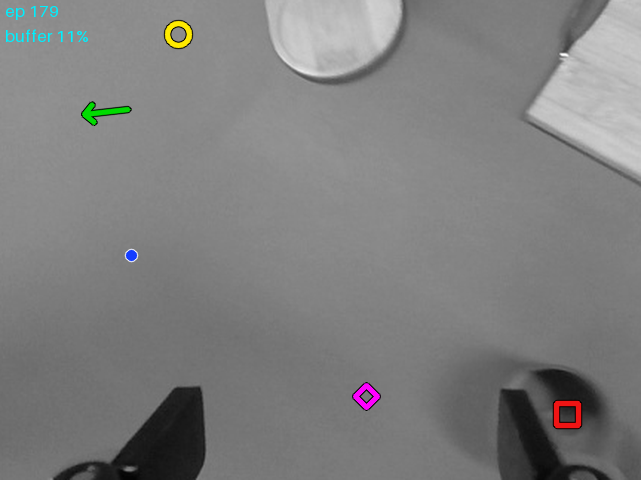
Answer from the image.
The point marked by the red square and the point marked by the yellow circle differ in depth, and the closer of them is the point marked by the red square.
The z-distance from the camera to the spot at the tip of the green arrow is 66 cm.
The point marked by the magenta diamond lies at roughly 49 cm from the camera.
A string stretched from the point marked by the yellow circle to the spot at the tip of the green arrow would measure 14 cm.
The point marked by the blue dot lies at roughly 60 cm from the camera.
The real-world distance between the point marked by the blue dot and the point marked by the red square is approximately 43 cm.
